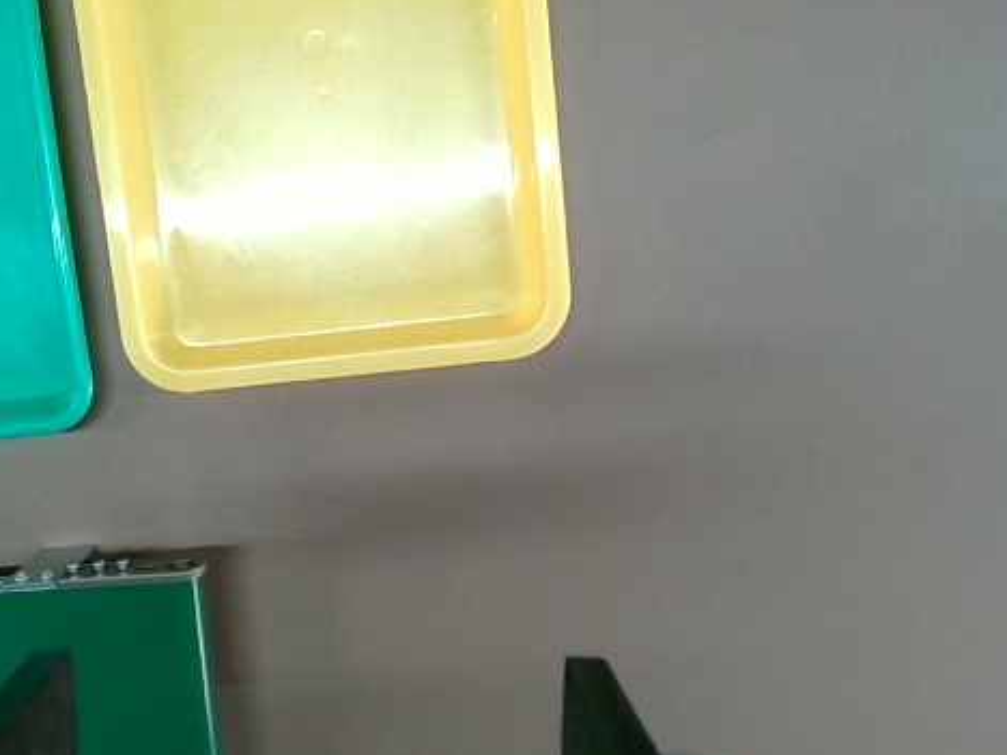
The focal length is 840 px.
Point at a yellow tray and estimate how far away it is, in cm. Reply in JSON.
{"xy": [317, 26], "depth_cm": 49.3}
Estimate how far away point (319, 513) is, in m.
0.531
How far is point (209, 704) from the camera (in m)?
0.481
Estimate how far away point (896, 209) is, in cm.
50.1
